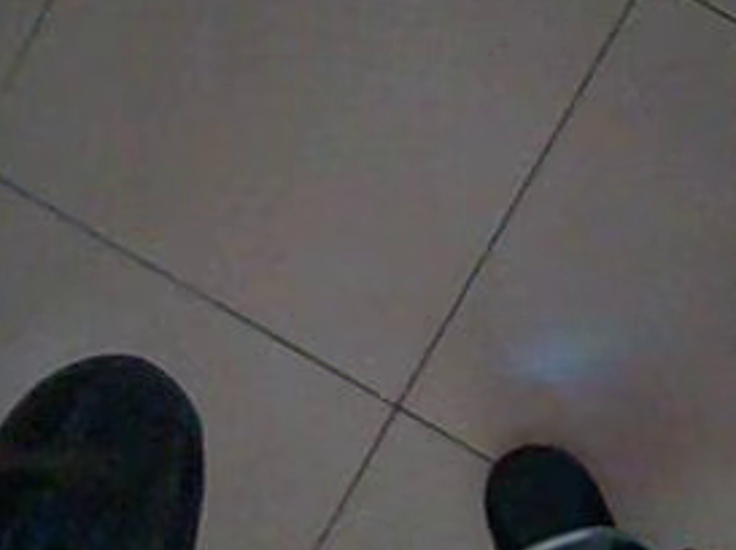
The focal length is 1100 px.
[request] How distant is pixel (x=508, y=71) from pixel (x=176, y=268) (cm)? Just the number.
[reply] 23.1
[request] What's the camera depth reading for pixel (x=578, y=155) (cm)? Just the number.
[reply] 64.4
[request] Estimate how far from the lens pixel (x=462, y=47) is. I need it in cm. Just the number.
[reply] 64.9
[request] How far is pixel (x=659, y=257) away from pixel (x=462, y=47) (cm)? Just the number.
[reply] 17.1
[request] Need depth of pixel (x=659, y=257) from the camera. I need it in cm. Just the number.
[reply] 64.1
